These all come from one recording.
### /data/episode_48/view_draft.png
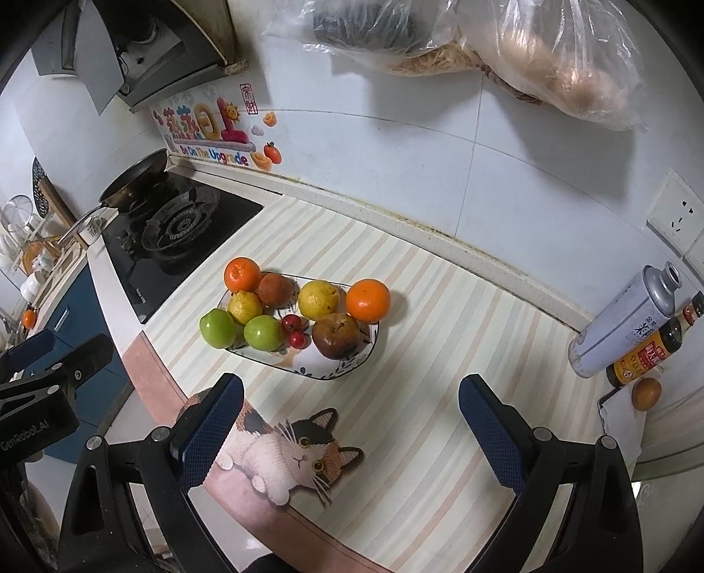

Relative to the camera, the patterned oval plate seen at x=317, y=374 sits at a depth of 36.1cm.
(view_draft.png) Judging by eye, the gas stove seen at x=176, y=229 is 59.5cm from the camera.
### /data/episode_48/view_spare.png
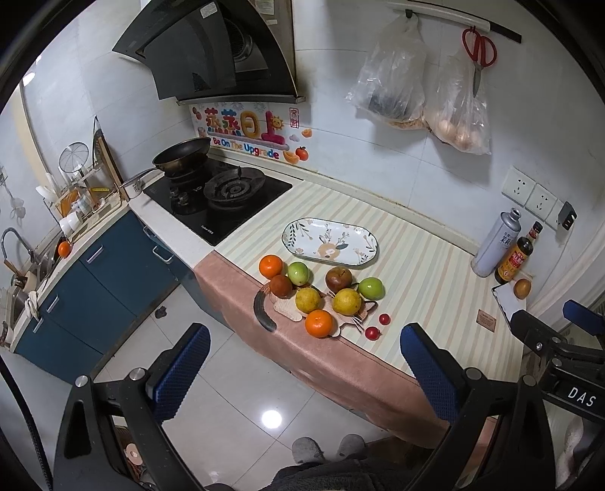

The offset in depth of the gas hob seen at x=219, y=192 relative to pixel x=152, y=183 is -16.2cm.
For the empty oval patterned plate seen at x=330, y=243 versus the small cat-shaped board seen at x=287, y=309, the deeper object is the empty oval patterned plate.
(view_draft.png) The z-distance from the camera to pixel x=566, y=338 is 36.5cm.
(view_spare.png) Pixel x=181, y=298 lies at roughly 146.1cm from the camera.
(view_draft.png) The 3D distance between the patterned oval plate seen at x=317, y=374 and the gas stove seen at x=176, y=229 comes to 55.5cm.
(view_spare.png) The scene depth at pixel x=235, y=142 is 102.1cm.
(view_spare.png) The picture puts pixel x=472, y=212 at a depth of 57.0cm.
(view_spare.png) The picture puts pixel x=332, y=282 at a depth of 55.0cm.
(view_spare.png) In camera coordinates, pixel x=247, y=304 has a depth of 56.5cm.
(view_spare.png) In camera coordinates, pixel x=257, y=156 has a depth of 100.6cm.
